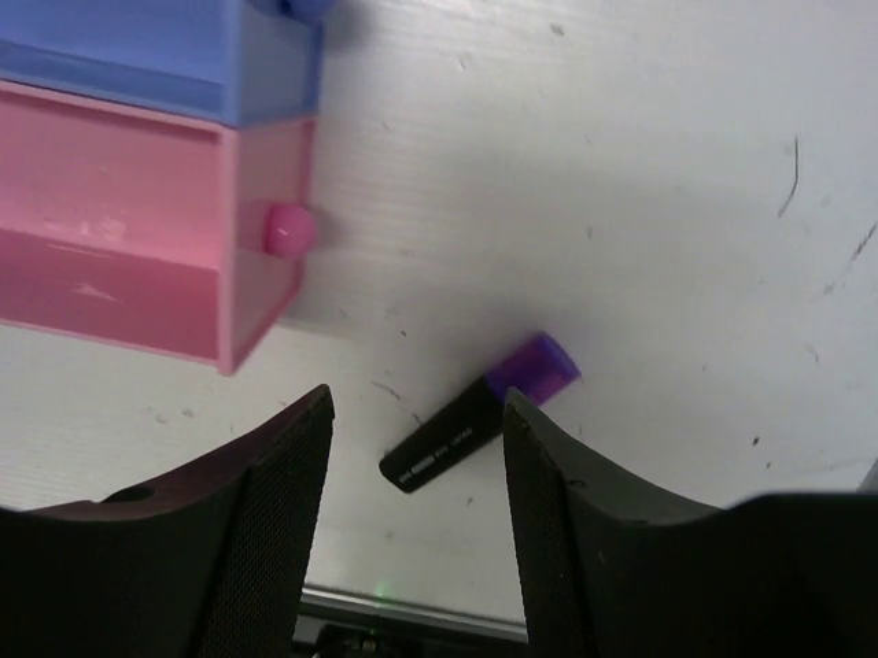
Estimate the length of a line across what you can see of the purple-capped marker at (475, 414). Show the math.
True size ≈ 2.4 cm
Opposite edges: (461, 395), (492, 438)
Size in pixels = √((492 - 461)² + (438 - 395)²) = 53 px
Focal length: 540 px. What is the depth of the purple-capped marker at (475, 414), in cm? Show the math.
Distance = focal length × true size / size in pixels = 540 × 2.4 / 53 = 24.5 cm
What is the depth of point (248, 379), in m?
0.256
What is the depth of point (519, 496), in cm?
11.6
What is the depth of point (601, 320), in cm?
22.9
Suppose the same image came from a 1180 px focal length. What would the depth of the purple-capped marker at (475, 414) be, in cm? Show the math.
Distance = focal length × true size / size in pixels = 1180 × 2.4 / 53 = 53.4 cm
